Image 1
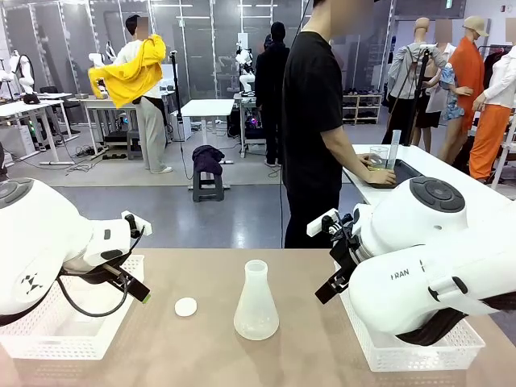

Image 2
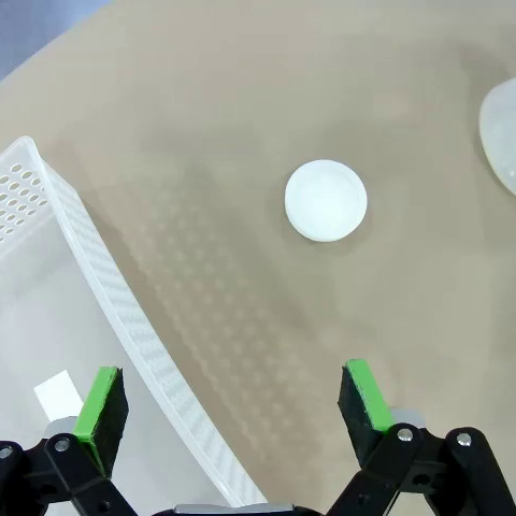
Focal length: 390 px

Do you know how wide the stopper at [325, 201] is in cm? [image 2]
about 5.5 cm
